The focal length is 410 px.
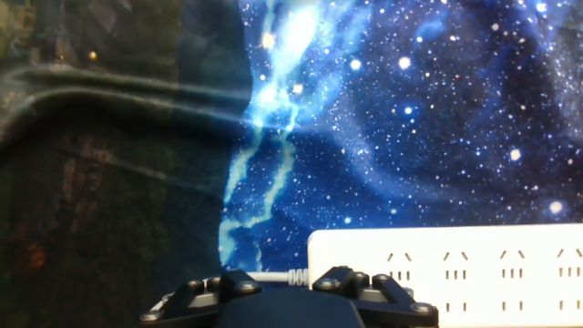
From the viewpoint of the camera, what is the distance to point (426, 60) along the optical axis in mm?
329

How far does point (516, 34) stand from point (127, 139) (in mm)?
324

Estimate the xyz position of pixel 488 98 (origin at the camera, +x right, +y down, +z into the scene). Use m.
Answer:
(0.155, -0.049, 0.329)

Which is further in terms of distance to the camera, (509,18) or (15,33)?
(15,33)

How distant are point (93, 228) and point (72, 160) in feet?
0.198

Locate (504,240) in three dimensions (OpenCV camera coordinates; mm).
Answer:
(157, 61, 310)

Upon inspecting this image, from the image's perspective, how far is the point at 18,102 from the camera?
1.102 ft

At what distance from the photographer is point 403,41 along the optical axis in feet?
1.082

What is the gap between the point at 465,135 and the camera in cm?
33.2

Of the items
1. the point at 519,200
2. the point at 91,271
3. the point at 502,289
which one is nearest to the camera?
the point at 502,289

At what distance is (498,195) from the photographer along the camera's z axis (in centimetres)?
33.3

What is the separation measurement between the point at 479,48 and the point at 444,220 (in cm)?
14.0

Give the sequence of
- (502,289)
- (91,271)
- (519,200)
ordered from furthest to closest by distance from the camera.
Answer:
(91,271) → (519,200) → (502,289)

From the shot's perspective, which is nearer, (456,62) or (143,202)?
(456,62)

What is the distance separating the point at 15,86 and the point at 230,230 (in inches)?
8.49

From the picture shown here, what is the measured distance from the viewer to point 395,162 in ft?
1.106

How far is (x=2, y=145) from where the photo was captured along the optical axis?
345mm

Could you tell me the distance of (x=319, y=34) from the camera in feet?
1.093

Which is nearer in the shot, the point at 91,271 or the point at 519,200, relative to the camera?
the point at 519,200

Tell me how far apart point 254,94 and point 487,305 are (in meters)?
0.244

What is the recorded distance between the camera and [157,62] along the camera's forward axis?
0.342 m

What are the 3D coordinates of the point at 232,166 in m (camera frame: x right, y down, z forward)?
(-0.052, 0.005, 0.345)

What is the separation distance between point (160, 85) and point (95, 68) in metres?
0.057
